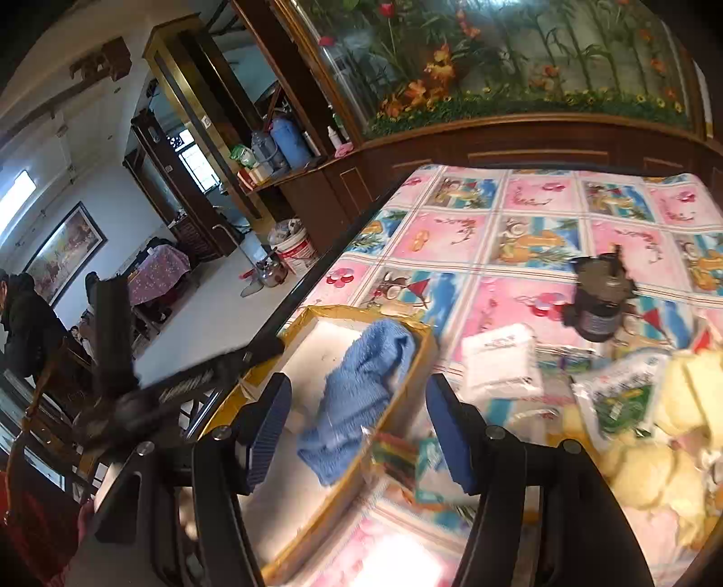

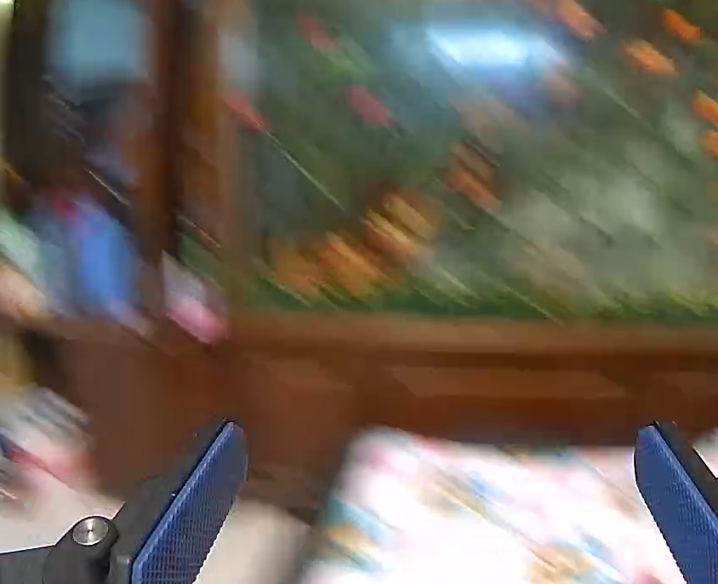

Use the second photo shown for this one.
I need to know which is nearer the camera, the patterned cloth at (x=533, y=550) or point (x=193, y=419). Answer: patterned cloth at (x=533, y=550)
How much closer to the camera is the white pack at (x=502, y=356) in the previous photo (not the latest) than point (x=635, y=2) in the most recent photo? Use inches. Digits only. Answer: 37.6
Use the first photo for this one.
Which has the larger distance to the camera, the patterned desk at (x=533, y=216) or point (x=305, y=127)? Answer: point (x=305, y=127)
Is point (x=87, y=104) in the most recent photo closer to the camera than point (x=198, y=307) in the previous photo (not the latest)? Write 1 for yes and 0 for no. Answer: 1
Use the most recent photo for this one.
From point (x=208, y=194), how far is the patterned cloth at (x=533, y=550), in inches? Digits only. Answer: 50.8
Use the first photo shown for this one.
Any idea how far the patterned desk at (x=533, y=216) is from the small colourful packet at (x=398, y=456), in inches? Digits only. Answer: 14.8
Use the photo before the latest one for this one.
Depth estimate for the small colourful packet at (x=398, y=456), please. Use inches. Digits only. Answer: 7.2
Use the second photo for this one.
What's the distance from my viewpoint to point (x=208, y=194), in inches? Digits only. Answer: 59.5
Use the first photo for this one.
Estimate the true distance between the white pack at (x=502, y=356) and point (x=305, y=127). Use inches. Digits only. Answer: 63.3
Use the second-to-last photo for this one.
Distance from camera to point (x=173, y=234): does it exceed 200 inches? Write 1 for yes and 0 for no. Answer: 0
